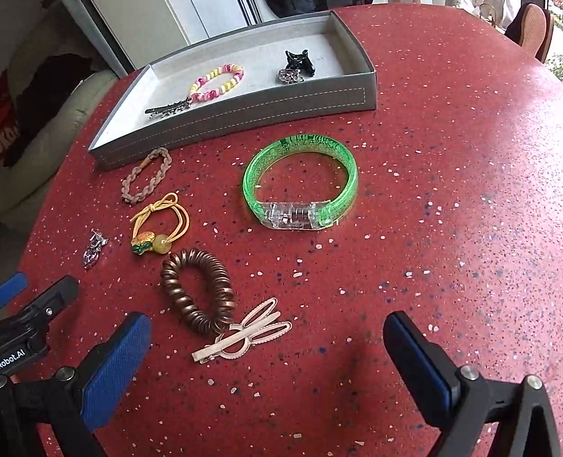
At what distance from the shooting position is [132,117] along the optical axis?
0.31 metres

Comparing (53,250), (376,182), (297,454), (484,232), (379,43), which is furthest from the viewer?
(379,43)

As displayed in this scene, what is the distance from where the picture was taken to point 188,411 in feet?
0.41

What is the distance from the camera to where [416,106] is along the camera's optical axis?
202mm

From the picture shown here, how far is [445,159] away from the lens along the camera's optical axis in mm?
168

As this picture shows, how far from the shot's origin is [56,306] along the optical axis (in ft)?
0.44

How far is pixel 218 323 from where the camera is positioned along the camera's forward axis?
134 millimetres

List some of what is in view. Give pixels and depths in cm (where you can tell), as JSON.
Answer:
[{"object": "shallow grey tray", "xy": [228, 127], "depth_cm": 22.5}, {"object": "green translucent bangle", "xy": [300, 180]}, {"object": "red speckled table", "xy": [453, 221], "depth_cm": 14.4}]

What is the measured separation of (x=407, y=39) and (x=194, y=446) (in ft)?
1.49

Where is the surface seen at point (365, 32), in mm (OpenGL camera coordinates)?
(120, 270, -299)

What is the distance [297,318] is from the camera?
14.1 centimetres

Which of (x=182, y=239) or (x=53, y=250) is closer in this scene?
(x=182, y=239)

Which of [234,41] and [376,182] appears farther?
[234,41]

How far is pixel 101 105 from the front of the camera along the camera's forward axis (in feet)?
1.37

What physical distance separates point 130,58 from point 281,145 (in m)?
1.08

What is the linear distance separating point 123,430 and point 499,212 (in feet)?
0.93

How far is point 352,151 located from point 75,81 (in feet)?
4.33

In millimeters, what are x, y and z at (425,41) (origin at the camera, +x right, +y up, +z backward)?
(191, 244, -263)
